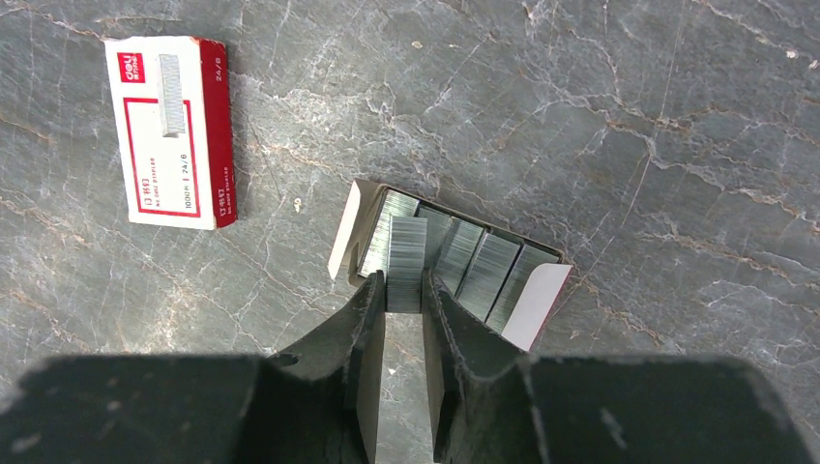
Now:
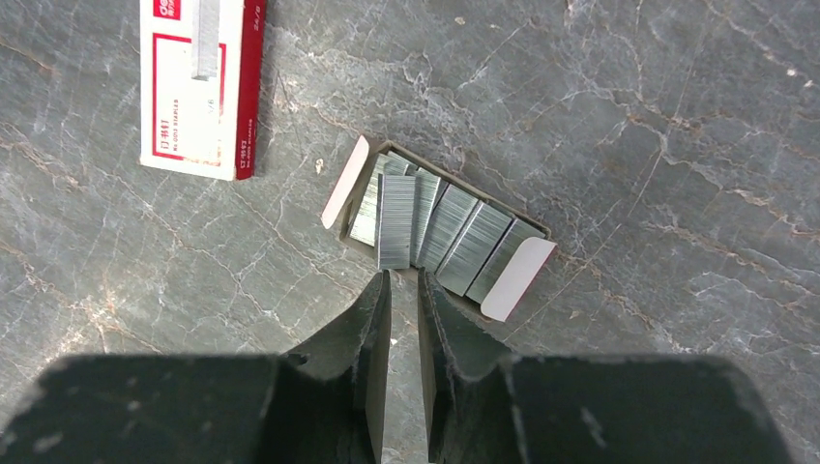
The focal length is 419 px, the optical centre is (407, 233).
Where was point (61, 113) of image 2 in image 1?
[61, 178]
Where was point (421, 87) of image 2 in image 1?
[386, 116]
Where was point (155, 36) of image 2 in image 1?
[125, 100]
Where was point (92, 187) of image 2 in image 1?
[96, 242]
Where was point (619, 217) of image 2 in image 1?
[611, 229]
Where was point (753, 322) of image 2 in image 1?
[779, 331]
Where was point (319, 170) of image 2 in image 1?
[298, 209]
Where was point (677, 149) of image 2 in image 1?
[667, 152]
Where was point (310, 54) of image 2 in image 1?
[275, 97]
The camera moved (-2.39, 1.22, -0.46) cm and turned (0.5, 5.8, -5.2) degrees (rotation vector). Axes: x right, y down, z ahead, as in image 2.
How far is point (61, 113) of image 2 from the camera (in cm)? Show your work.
Match in image 1: (61, 178)
Lens distortion: small
Without the rotation = (61, 178) rotated by (-0.5, -5.8, 5.2) degrees = (-9, 141)
Parallax in x = -9 - 61 = -70 px
Pixels from centre = -9 - 407 = -416 px
Depth = (focal length * move right - pixels from centre * move ahead) / parallax = (419 * (-2.39) - (-416) * (-0.46)) / (-70) = (-1001.41 - 191.36) / (-70) = -1192.77 / (-70) = 17.0 cm
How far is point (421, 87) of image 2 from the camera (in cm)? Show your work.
Match in image 1: (386, 116)
Lens distortion: small
Without the rotation = (386, 116) rotated by (-0.5, -5.8, 5.2) degrees = (354, 116)
Parallax in x = 354 - 421 = -67 px
Pixels from centre = 354 - 407 = -53 px
Depth = (focal length * move right - pixels from centre * move ahead) / parallax = (419 * (-2.39) - (-53) * (-0.46)) / (-67) = (-1001.41 - 24.38) / (-67) = -1025.79 / (-67) = 15.3 cm
